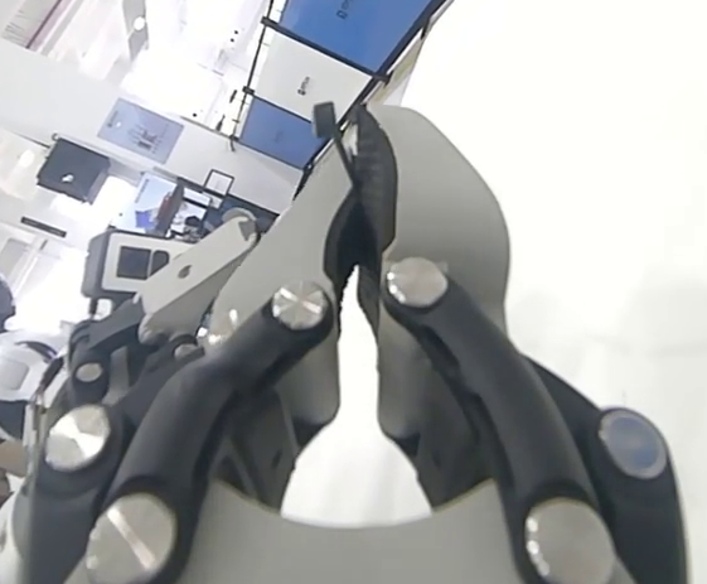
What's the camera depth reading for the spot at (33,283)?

7.15 metres

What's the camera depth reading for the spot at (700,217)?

0.19 metres

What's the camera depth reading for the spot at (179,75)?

7.27 metres

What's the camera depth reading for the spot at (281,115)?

4.78 metres

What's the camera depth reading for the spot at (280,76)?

4.22 metres

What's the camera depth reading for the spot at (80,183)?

5.57 metres

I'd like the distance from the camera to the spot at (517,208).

0.31 metres

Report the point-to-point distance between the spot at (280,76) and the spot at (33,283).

4.68 metres

